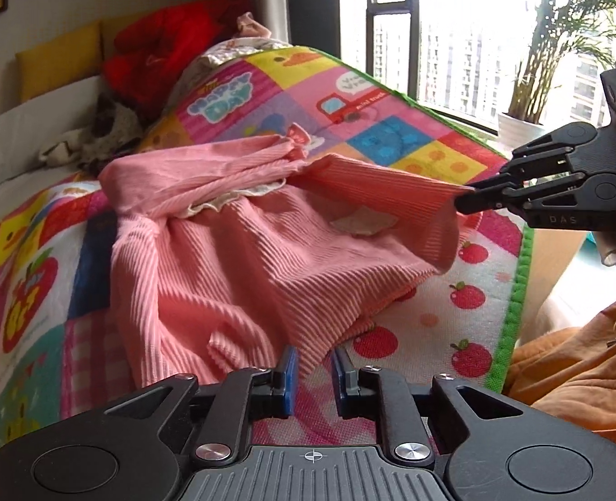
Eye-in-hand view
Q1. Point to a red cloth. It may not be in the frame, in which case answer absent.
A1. [162, 50]

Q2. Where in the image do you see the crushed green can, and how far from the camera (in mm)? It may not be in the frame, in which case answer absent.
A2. absent

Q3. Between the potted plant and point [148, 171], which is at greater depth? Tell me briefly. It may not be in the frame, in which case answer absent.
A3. It's the potted plant.

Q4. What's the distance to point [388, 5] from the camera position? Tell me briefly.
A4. Roughly 2480 mm from the viewpoint.

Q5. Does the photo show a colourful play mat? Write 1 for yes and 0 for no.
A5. 1

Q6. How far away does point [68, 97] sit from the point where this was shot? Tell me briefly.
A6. It's about 922 mm away.

